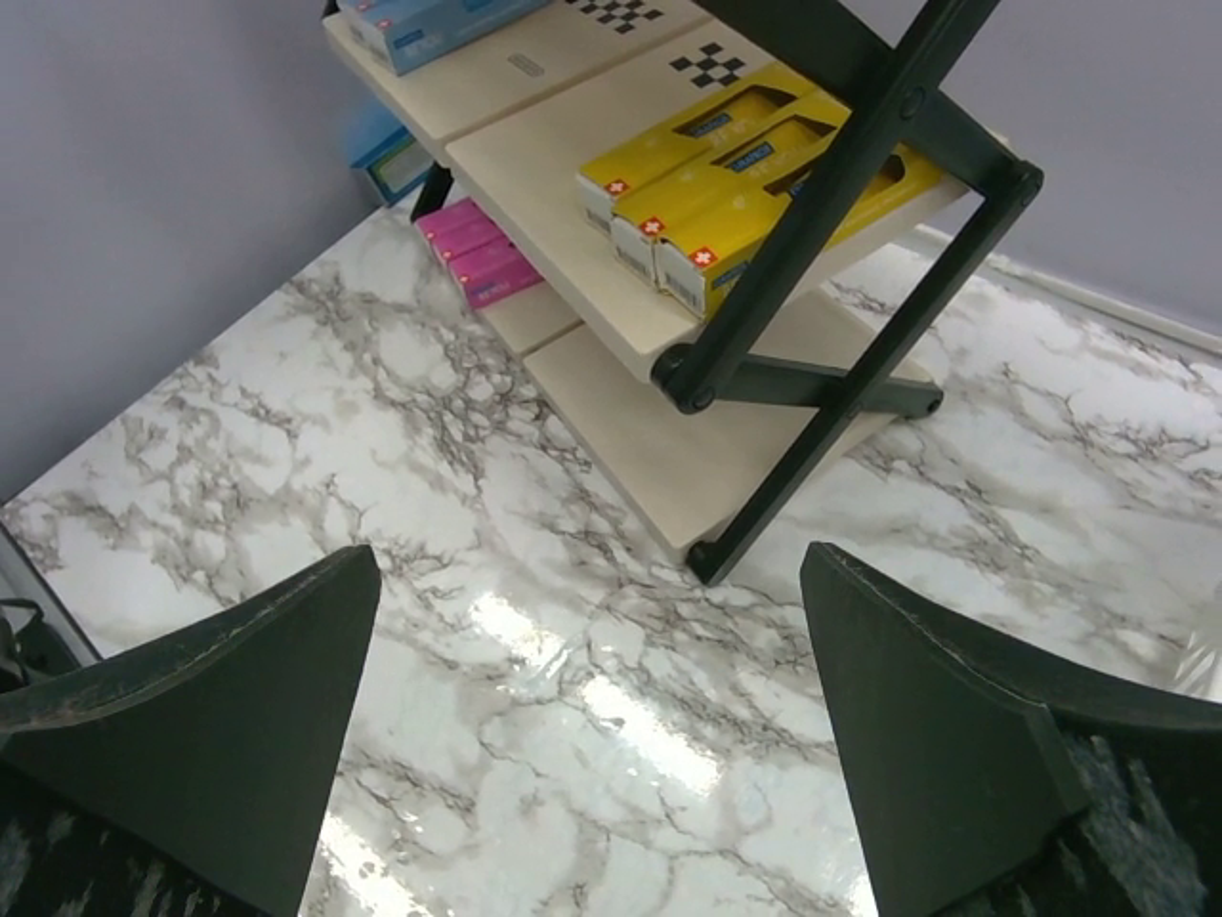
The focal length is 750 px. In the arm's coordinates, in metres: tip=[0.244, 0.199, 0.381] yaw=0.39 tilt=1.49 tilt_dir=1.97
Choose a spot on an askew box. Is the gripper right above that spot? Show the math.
Askew box: pixel (783, 144)
Going straight down, the gripper lands at: (692, 845)
Offset right in the picture ~ 0.083 m
Offset up in the picture ~ 0.288 m
Picture right, in the arm's axes = (cos(yaw), sin(yaw)) = (cos(0.39), sin(0.39)) = (0.925, 0.380)
Picture up, in the arm's axes = (-sin(yaw), cos(yaw)) = (-0.380, 0.925)
Move = offset right * picture right + offset up * picture up = 0.083 * (0.925, 0.380) + 0.288 * (-0.380, 0.925) = (-0.033, 0.298) m
Goal = tip + move = (0.244, 0.199) + (-0.033, 0.298) = (0.211, 0.497) m
Distance to move = sqrt((-0.033)**2 + 0.298**2) = 0.300 m
Lined up (within 0.02 m)? 0.300 >= 0.02, so no
